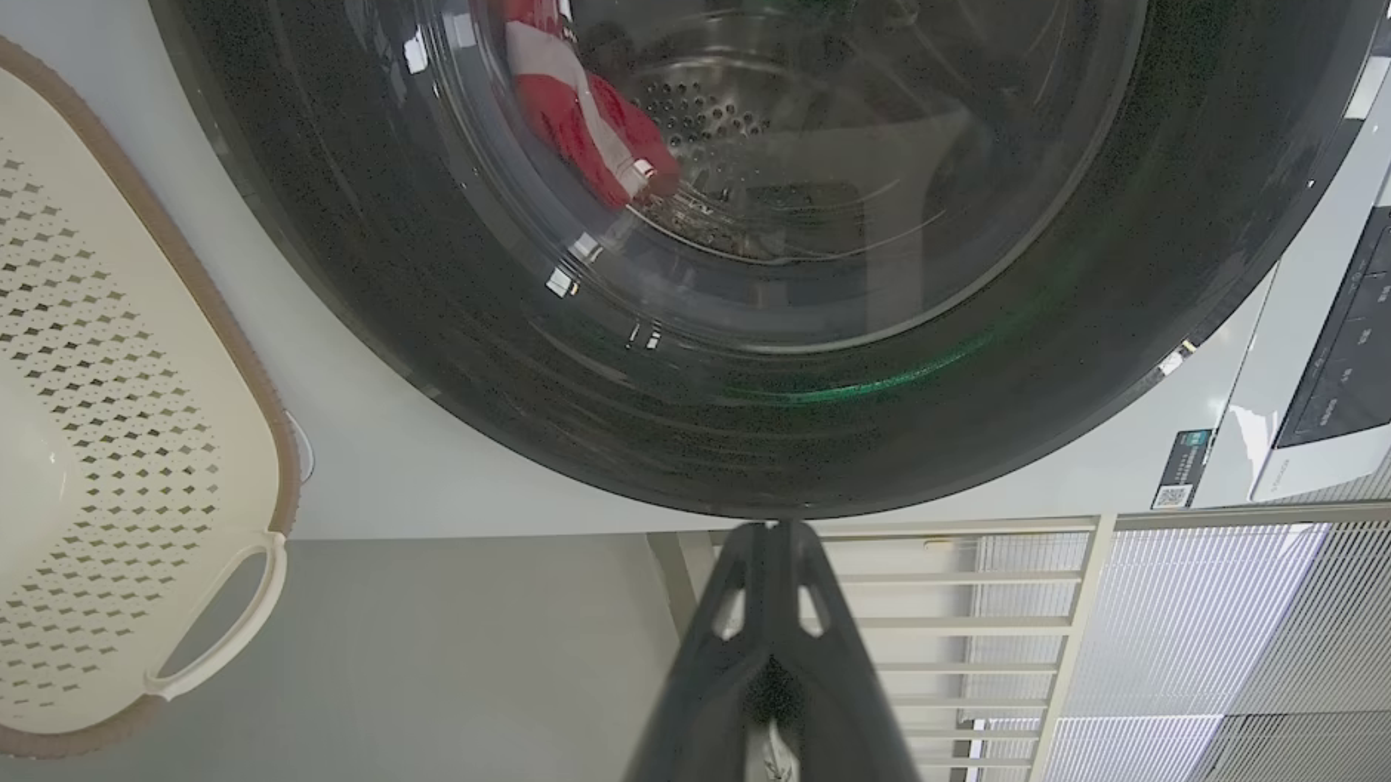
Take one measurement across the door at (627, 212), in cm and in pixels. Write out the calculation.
True size ≈ 47.3 cm
Opposite edges: (253, 212), (1310, 212)
Size in pixels = 1310 − 253 = 1057 px
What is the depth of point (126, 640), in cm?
37.2
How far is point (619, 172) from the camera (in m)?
0.424
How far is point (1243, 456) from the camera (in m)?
0.457
